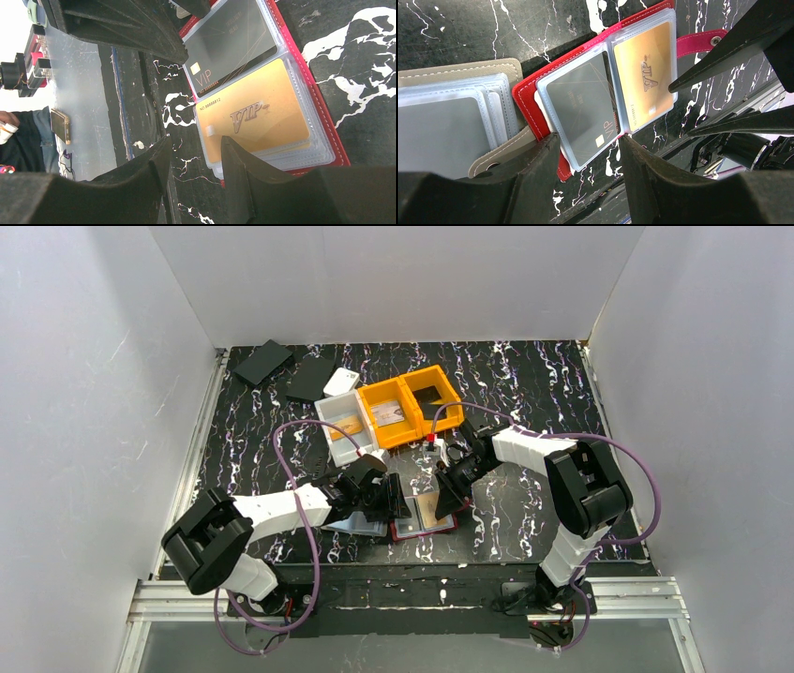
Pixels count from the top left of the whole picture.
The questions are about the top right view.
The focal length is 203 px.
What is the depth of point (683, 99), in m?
0.259
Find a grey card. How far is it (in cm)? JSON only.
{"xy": [582, 105], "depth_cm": 15.0}
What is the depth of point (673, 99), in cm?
21.0
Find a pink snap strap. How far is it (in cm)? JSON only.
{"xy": [698, 39], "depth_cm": 19.9}
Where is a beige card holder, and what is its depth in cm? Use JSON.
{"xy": [468, 70], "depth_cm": 11.2}
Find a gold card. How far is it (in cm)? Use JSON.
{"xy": [643, 75], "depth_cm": 16.9}
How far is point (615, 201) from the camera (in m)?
0.267
